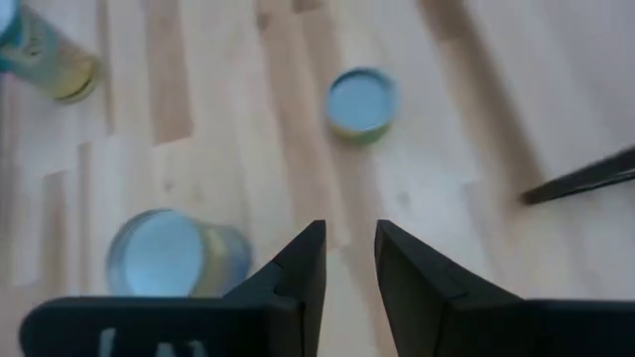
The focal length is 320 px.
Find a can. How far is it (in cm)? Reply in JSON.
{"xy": [180, 257], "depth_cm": 20.3}
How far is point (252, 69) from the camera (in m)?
0.35
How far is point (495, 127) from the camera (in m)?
0.30
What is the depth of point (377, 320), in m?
0.27
